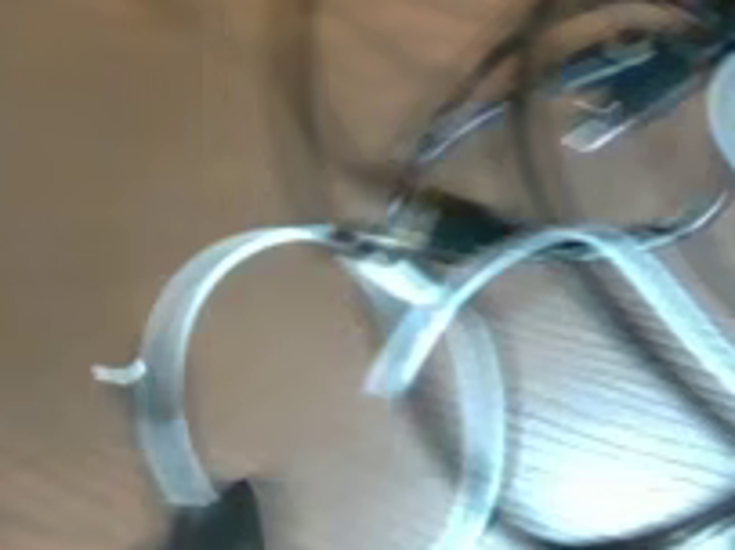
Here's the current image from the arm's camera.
<question>From the viewpoint of this shot, is the spot at pixel (197, 501) under 30 centimeters away?
A) Yes
B) No</question>
<answer>B)</answer>
<question>What depth would a depth sensor at the camera report for the spot at pixel (400, 34)?
A) 11.0 centimeters
B) 35.7 centimeters
C) 19.8 centimeters</question>
<answer>B)</answer>
<question>How much distance separates the camera from the spot at pixel (331, 258)?
A) 37.9 centimeters
B) 18.8 centimeters
C) 9.4 centimeters
D) 76.2 centimeters</question>
<answer>A)</answer>
<question>Judging from the image, how far is the spot at pixel (197, 501) from the spot at pixel (711, 443)?
A) 39.8 centimeters
B) 87.1 centimeters
C) 18.2 centimeters</question>
<answer>C)</answer>
<question>What's the distance from my viewpoint to the spot at pixel (711, 443)?
A) 73.4 centimeters
B) 21.2 centimeters
C) 32.1 centimeters
D) 48.6 centimeters</question>
<answer>C)</answer>
<question>What distance separates the spot at pixel (41, 508) from the camera?
A) 94.3 centimeters
B) 22.0 centimeters
C) 45.6 centimeters</question>
<answer>C)</answer>
<question>What's the depth to the spot at pixel (276, 179)?
A) 20.4 centimeters
B) 38.6 centimeters
C) 73.0 centimeters</question>
<answer>B)</answer>
